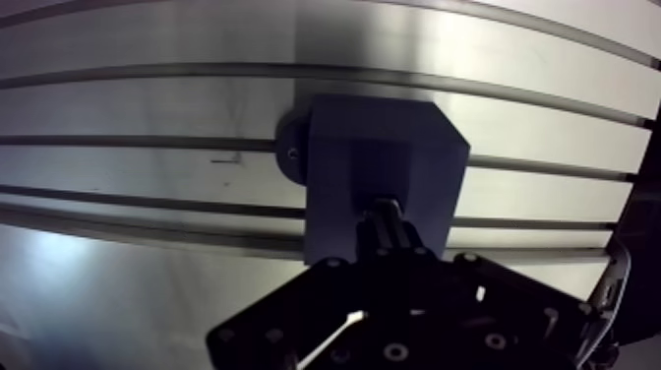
i need the depth for the dark blue block located at (379, 148)
In cm, please.
~16.6 centimetres

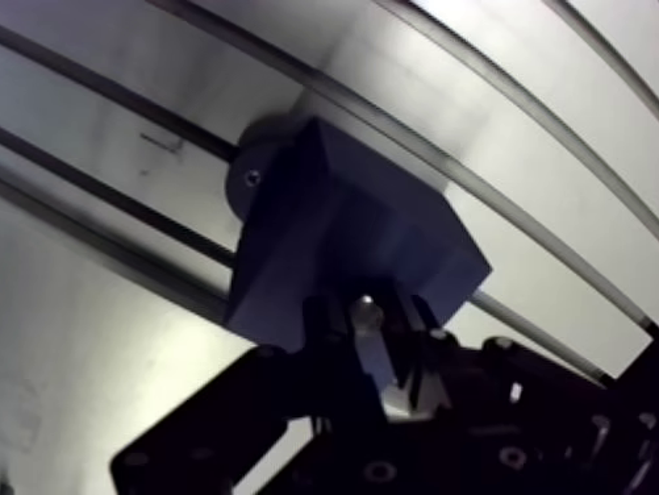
i need the depth for the small shiny bolt located at (367, 315)
In cm, please.
~17.9 centimetres

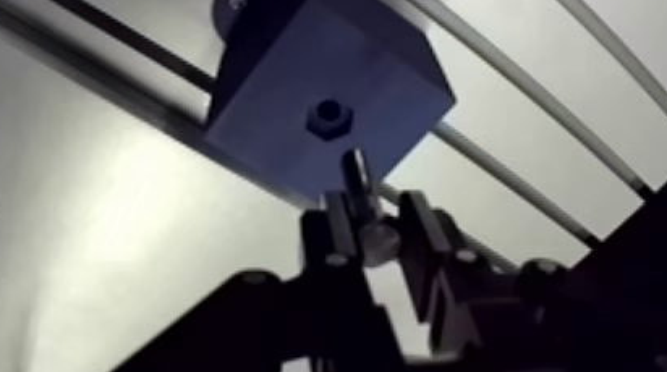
i need the depth for the point at (567, 31)
In cm, please.
~30.4 centimetres

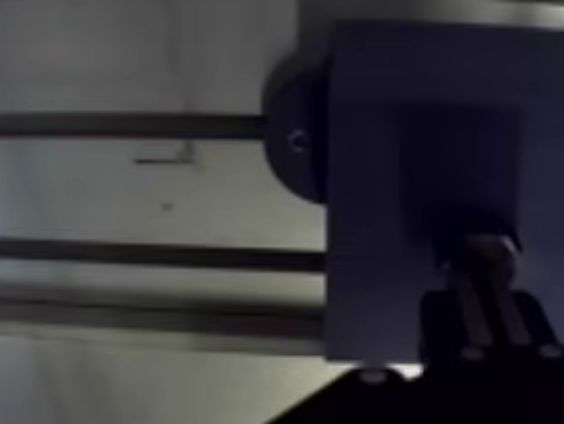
i need the depth for the dark blue block located at (476, 141)
In cm, please.
~17.0 centimetres

